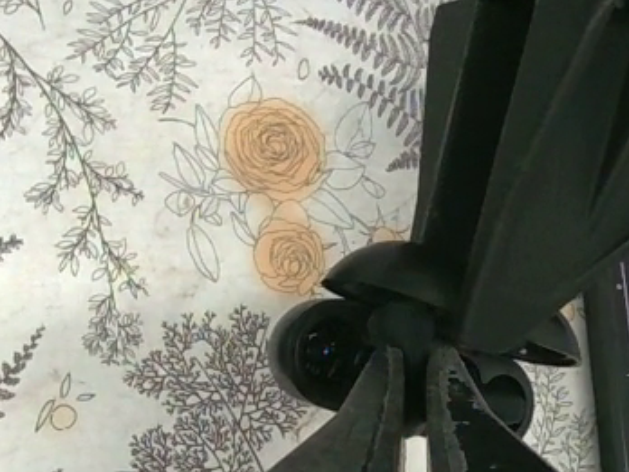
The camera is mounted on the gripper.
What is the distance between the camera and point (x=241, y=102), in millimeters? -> 294 millimeters.
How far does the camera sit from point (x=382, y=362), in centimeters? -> 13.4 centimeters.
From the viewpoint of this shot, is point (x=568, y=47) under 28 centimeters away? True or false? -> True.
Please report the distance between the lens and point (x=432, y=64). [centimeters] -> 19.4 centimeters.
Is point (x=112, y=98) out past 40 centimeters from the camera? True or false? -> False.
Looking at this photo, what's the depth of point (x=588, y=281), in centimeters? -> 16.0 centimeters.
